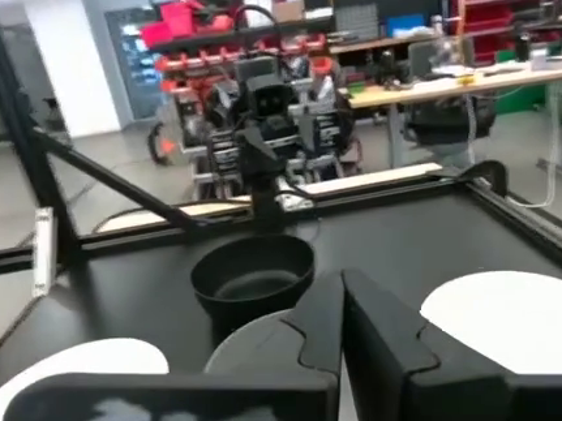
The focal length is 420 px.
Input: Work out how far the point at (261,147) is from the point at (344,308).
A. 8 in
B. 19 in
C. 5 in
D. 12 in
Output: B. 19 in
Input: Judge whether the point at (196,102) lies more than 70 in away from the camera.
A. No
B. Yes
Output: B. Yes
Input: How far are the point at (438,167) and the point at (554,174) from each other?
A. 32 in
B. 57 in
C. 102 in
Output: C. 102 in
Input: What distance separates the point at (261,147) from the camera?
A. 32 in
B. 22 in
Output: B. 22 in
Input: distance from camera to the point at (554,174)?
A. 80 in
B. 114 in
C. 161 in
Output: B. 114 in
Input: Camera-to-point at (344,308) range?
A. 6 in
B. 1 in
C. 2 in
D. 3 in
Output: D. 3 in
Input: Could you estimate how far the point at (480,149) is from the camera?
A. 139 in
B. 78 in
Output: A. 139 in
Input: So how far away from us is the point at (46,321) in this picture?
A. 23 in
B. 11 in
C. 48 in
Output: A. 23 in
